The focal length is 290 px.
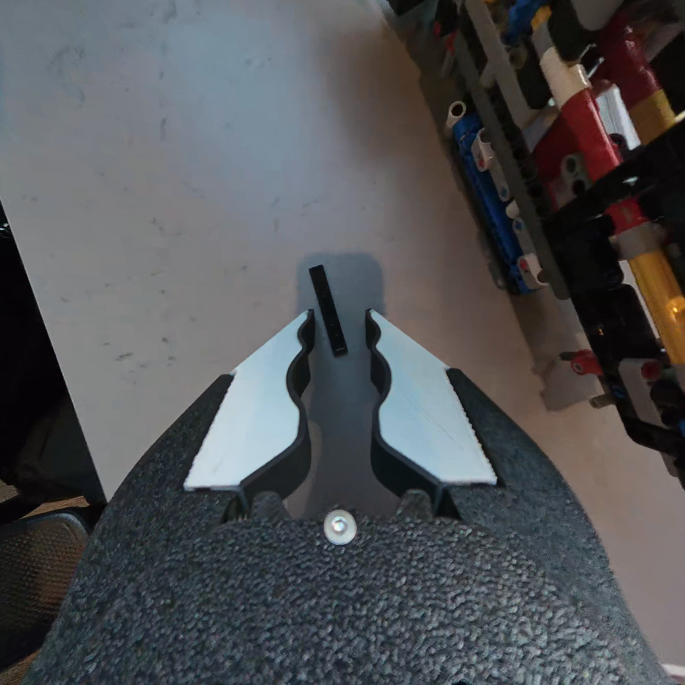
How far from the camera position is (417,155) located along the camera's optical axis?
0.155m

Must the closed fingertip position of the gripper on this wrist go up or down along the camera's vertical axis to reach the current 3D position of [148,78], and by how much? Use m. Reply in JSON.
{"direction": "up", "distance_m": 0.137}

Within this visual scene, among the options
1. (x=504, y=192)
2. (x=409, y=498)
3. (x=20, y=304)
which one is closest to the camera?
(x=409, y=498)

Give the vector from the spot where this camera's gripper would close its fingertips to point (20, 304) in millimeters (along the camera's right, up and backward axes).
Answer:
(-231, 13, -54)

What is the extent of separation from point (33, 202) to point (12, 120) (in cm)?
5.0

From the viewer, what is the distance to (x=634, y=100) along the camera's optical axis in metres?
0.078

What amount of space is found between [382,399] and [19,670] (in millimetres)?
886

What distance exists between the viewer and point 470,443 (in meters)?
0.072

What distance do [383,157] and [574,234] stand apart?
0.337ft

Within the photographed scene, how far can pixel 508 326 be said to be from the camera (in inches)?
5.94

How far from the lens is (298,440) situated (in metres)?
0.071

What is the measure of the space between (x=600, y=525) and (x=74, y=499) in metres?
0.456

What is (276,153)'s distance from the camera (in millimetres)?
159

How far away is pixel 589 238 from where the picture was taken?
94 millimetres

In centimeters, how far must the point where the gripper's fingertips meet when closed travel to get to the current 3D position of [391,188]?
7.4

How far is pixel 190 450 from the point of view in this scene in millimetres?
69

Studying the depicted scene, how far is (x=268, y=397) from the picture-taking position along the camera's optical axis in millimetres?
84

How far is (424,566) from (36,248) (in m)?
0.243

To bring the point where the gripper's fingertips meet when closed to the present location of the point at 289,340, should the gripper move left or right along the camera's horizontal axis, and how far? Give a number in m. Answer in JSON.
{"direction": "left", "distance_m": 0.020}

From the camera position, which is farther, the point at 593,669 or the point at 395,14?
the point at 395,14

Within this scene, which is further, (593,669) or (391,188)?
(391,188)

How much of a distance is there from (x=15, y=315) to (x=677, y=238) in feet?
1.130

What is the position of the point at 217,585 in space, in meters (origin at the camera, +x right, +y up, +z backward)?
(-0.019, -0.037, -0.044)

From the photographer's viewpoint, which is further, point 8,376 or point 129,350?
point 8,376

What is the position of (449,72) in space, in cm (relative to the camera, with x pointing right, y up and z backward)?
(5.7, 14.3, -15.3)

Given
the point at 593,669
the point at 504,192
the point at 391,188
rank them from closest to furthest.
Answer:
the point at 593,669, the point at 504,192, the point at 391,188

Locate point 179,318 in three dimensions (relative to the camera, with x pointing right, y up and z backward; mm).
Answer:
(-91, 14, -161)
